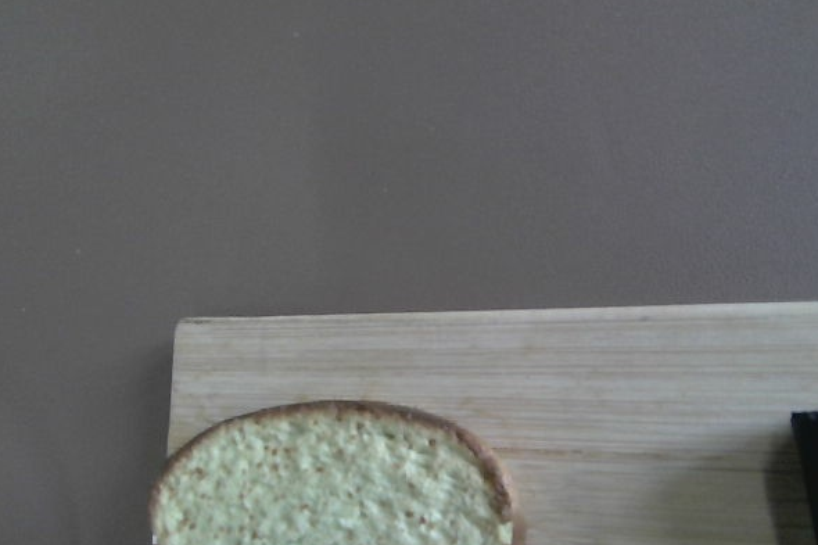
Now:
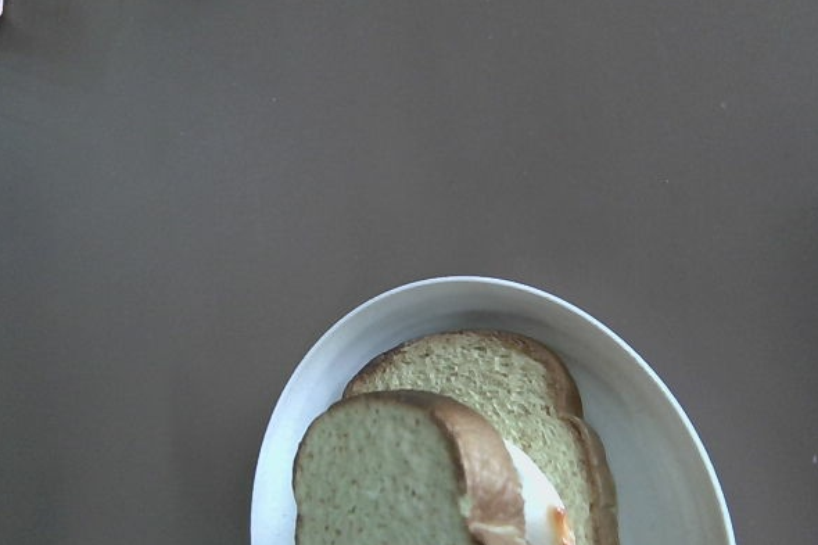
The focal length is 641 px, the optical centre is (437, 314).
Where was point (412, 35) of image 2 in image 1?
out of view
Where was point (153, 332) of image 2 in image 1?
out of view
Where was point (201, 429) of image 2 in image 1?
out of view
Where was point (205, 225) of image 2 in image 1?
out of view
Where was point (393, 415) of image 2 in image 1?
moved
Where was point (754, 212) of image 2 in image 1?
[79, 355]
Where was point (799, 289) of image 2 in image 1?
[91, 434]
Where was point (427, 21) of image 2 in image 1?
out of view
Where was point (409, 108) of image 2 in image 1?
out of view
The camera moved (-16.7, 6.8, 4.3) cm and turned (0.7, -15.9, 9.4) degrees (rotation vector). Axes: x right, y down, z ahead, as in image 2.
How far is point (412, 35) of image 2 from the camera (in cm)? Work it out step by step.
In image 1: out of view, so can't triangulate
Depth by eye: about 30.3 cm
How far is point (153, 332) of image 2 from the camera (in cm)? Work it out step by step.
In image 1: out of view, so can't triangulate
Depth by eye: about 38.5 cm
